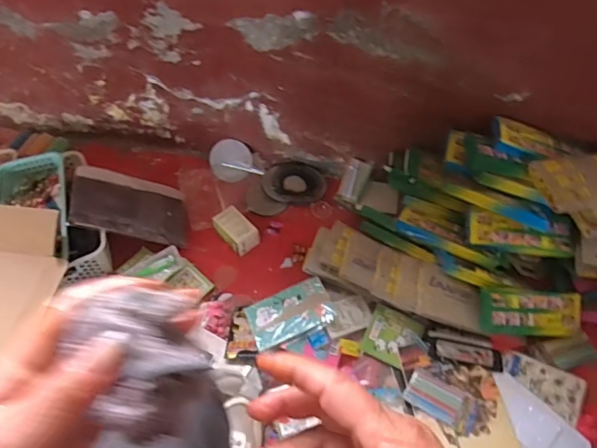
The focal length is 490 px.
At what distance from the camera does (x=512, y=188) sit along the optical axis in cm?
81.1

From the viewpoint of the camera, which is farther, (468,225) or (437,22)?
(468,225)

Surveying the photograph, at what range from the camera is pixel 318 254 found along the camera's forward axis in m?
0.878

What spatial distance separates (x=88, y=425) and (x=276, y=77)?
77.8 centimetres

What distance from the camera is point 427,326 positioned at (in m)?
0.861

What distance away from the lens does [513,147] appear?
818mm

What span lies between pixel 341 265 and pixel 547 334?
37.1 cm

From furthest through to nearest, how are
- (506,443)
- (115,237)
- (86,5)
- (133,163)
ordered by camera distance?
1. (133,163)
2. (115,237)
3. (86,5)
4. (506,443)

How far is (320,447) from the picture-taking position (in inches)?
10.41

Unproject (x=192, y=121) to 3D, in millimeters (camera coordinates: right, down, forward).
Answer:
(-225, -218, 1037)

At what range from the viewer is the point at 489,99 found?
0.848m

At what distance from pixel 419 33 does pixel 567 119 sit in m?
0.308

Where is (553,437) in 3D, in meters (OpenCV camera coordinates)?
(0.381, 0.320, 0.734)

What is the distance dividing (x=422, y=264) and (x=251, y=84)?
18.07 inches

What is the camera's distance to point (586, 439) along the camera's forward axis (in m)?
0.738

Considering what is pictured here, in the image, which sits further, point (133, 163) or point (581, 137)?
point (133, 163)

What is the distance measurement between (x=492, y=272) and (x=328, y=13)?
0.513 meters

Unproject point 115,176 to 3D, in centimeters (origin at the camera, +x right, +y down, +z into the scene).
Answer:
(-36.8, -9.5, 98.7)

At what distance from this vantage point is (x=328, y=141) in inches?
39.79

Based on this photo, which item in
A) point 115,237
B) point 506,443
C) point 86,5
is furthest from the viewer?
point 115,237

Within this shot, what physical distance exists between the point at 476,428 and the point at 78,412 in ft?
2.305

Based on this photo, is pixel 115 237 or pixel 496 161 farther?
pixel 115 237

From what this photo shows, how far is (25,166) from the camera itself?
990mm
